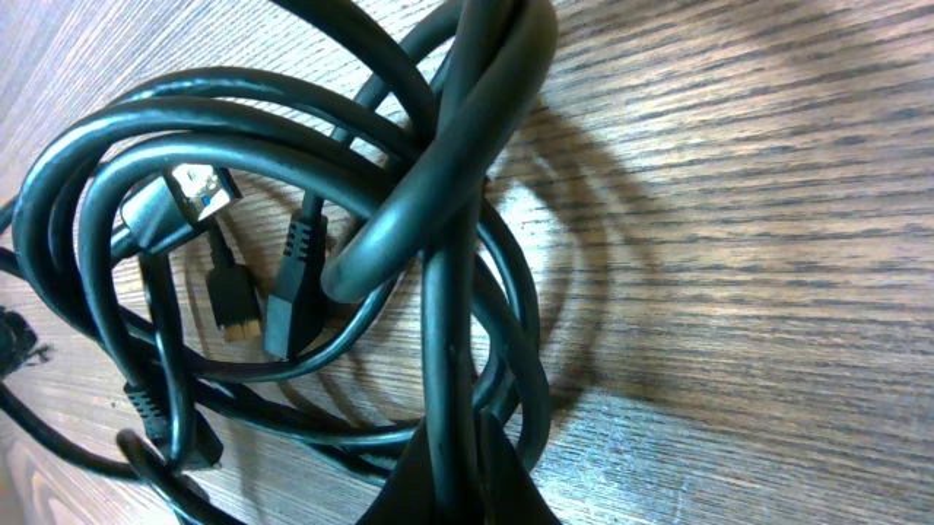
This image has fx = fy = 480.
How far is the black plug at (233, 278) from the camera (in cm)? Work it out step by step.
True span ~ 1.6 cm
Opposite edges: (207, 285), (250, 275)
Apparent span = sqrt((250 - 207)**2 + (285 - 275)**2) = 44 px
Distance = focal length * true span / apparent span = 480 * 1.6 / 44 = 17.5 cm
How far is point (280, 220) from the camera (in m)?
0.16
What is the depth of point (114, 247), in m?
0.14
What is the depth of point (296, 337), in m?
0.14
